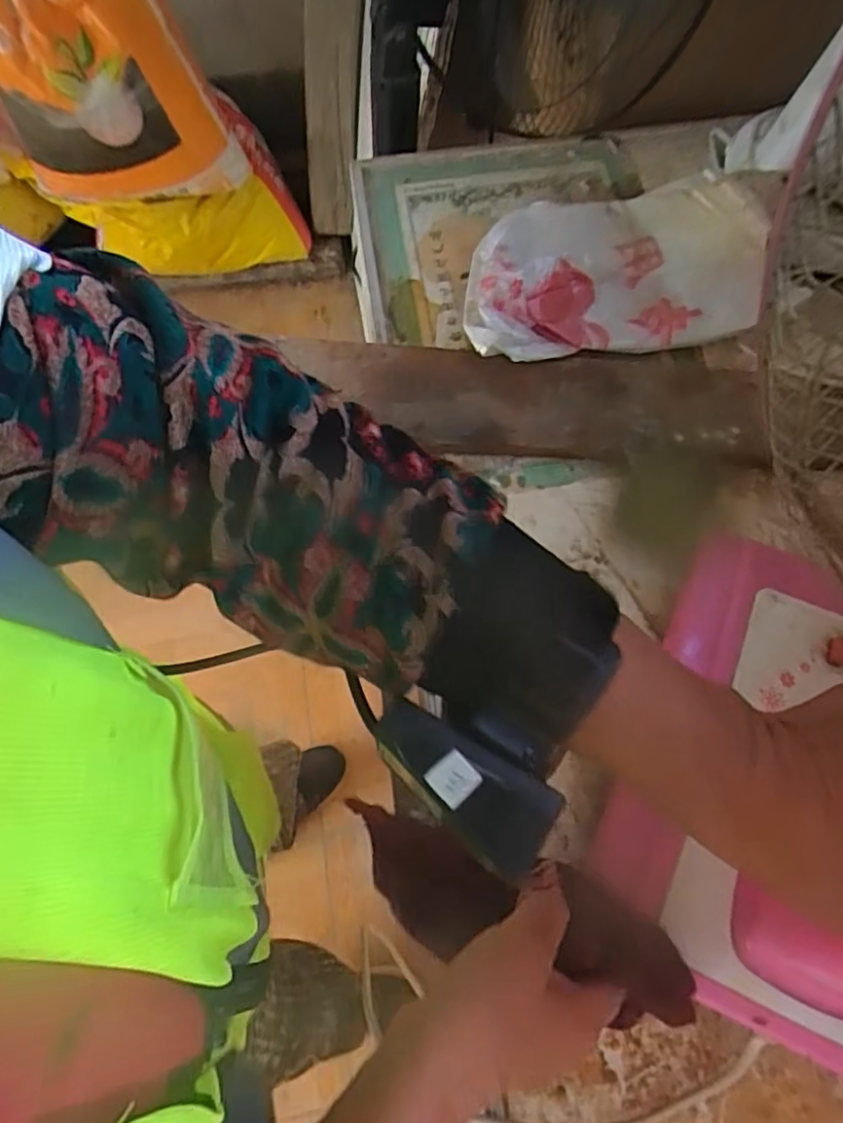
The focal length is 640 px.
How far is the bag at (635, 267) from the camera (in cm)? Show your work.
Edges: (464, 300), (765, 248)
Physical size ≈ 26.4 cm
Size in pixels = √((765 - 464)² + (300 - 248)²) = 305 px
Distance = focal length × physical size / size in pixels = 640 × 26.4 / 305 = 55.4 cm
